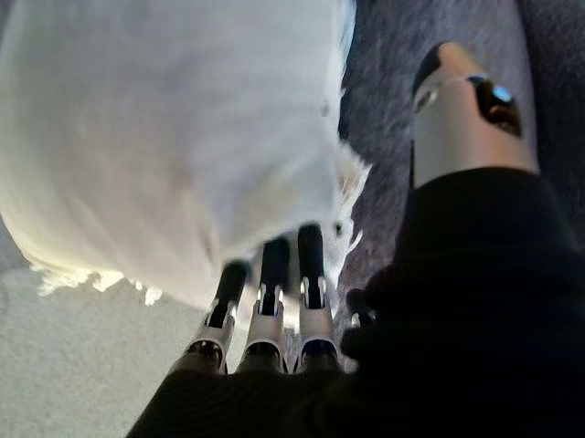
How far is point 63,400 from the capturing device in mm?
356

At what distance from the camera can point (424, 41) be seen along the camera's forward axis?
19.9 cm

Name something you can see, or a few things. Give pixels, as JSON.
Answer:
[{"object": "cushion", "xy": [165, 137]}]

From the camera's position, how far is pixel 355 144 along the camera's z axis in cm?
21.9

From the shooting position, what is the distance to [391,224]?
205mm

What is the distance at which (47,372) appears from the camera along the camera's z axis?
1.132 ft
